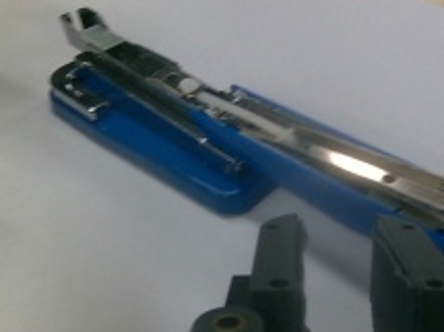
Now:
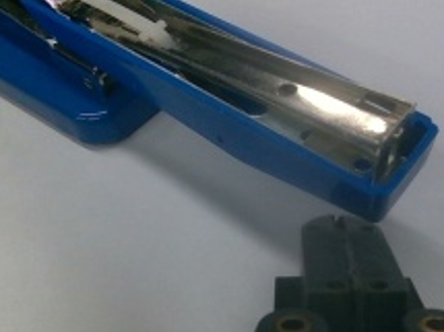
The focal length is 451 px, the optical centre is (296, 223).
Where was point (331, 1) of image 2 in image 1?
[398, 112]
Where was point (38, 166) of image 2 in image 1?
[182, 228]
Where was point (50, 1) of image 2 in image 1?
[209, 112]
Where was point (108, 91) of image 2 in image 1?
[240, 176]
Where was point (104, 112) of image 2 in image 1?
[237, 190]
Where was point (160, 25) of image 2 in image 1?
[290, 131]
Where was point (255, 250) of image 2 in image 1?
[351, 297]
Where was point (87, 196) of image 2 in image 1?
[221, 252]
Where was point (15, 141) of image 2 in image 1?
[164, 209]
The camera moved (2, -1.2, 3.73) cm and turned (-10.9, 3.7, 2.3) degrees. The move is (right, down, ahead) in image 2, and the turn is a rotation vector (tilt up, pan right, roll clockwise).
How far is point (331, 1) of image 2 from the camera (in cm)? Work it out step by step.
Same point in image 1: (398, 112)
Lens distortion: small
With the camera's turn undone = (398, 112) rotated by (10.9, -3.7, -2.3) degrees = (367, 14)
Shift in x = 367 - 331 = 36 px
Pixels from centre = 367 - 296 = 71 px
Depth = (focal length * move right - pixels from centre * move ahead) / shift = (451 * 2 - 71 * 3.73) / 36 = (902 - 264.83) / 36 = 637.17 / 36 = 17.7 cm
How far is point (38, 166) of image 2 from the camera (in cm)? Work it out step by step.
Same point in image 1: (182, 228)
Lens distortion: small
With the camera's turn undone = (182, 228) rotated by (10.9, -3.7, -2.3) degrees = (147, 146)
Shift in x = 147 - 38 = 109 px
Pixels from centre = 147 - 296 = -149 px
Depth = (focal length * move right - pixels from centre * move ahead) / shift = (451 * 2 - (-149) * 3.73) / 109 = (902 - (-555.77)) / 109 = 1457.77 / 109 = 13.4 cm
